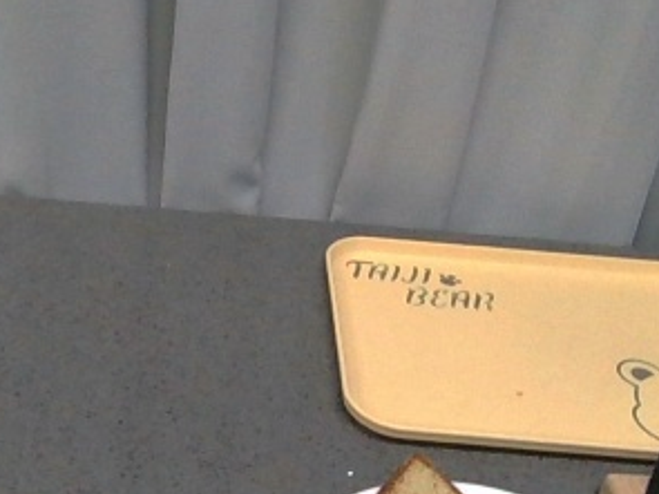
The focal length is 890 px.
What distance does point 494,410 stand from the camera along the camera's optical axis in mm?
576

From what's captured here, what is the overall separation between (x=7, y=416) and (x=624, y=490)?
0.351 metres

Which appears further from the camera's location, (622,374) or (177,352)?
(622,374)

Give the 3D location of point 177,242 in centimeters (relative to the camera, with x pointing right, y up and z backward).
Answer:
(-12.3, 0.3, -71.5)

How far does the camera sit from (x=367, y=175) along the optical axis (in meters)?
0.745

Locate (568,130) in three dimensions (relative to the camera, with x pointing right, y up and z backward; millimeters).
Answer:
(184, 89, -746)

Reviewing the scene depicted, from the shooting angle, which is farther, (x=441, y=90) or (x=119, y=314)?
(x=441, y=90)

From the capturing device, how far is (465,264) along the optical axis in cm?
74.0

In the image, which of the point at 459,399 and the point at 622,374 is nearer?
the point at 459,399

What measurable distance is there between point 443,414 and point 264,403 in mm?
110

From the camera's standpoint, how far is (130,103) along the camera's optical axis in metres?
0.702

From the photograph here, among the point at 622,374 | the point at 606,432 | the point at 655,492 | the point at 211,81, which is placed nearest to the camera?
the point at 655,492

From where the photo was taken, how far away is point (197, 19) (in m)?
0.667

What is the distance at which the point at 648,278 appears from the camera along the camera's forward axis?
0.761 m

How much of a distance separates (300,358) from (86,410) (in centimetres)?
15.1

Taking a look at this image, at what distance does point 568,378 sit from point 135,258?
32.4cm

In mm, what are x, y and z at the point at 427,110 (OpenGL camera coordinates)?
(73, 104, -719)

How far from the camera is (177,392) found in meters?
0.543

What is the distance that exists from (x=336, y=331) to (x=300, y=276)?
98 millimetres

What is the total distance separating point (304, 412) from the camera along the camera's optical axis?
0.545 metres

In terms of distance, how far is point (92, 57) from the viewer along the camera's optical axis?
0.679 meters

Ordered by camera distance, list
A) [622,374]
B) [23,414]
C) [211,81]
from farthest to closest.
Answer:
[211,81] → [622,374] → [23,414]

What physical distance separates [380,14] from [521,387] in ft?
0.938
